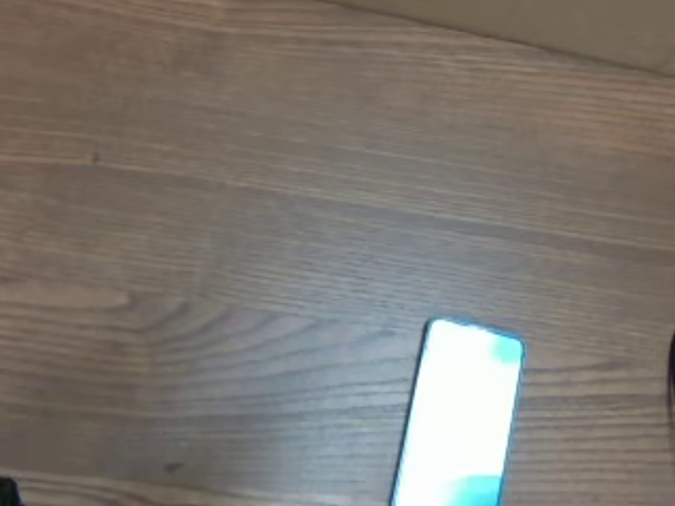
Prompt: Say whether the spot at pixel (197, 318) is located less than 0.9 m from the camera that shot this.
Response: yes

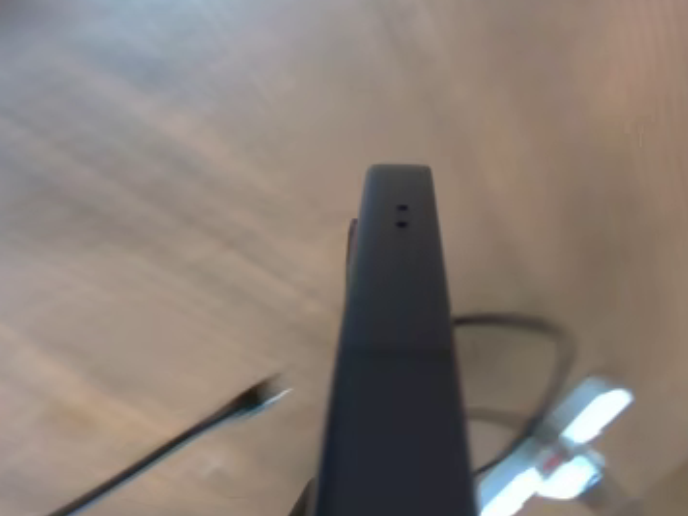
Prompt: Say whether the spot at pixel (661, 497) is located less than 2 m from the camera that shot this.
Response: yes

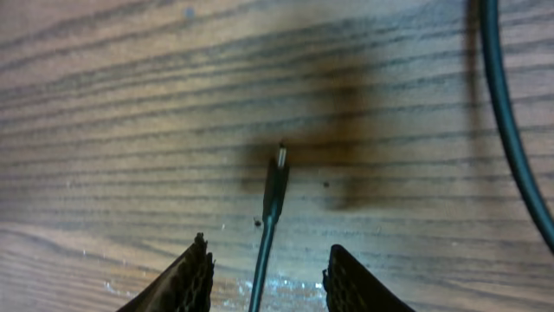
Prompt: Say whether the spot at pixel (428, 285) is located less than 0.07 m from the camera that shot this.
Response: no

